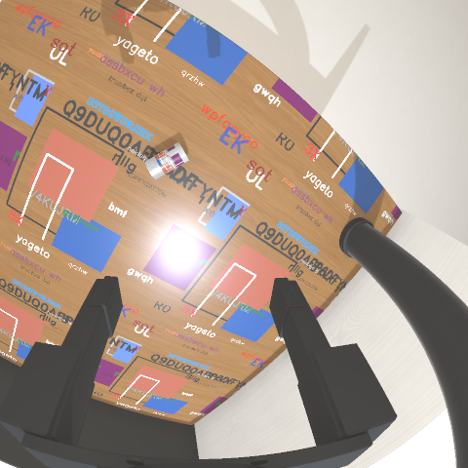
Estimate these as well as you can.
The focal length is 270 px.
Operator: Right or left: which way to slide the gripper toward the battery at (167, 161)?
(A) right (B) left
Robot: B
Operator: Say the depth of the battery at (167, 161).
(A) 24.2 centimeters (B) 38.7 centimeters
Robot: B
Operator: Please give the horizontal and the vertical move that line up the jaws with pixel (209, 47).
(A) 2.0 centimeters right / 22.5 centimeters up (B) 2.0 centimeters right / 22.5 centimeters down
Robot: A
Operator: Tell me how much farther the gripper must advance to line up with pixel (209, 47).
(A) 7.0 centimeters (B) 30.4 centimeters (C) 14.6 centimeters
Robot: B
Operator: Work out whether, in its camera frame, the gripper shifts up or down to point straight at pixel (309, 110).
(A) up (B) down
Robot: A
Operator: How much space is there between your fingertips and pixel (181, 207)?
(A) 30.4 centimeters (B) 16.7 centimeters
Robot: A
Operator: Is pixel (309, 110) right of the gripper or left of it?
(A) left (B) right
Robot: B
